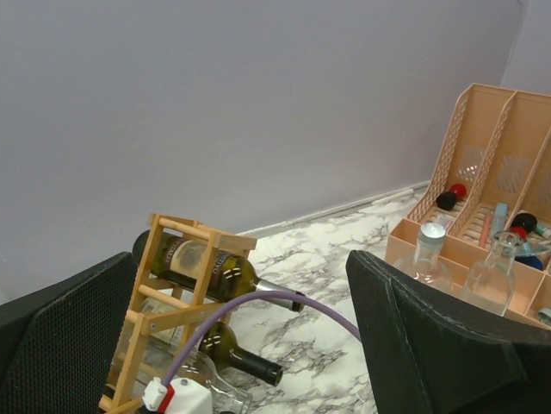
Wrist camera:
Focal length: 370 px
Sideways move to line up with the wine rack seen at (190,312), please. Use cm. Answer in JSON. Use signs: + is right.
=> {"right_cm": -8.3}
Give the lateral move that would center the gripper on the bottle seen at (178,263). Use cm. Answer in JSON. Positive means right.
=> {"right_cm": -11.4}
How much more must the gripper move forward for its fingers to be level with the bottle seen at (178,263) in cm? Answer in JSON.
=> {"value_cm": 22.6}
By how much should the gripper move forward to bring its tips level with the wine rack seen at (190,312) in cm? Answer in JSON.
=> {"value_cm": 13.6}
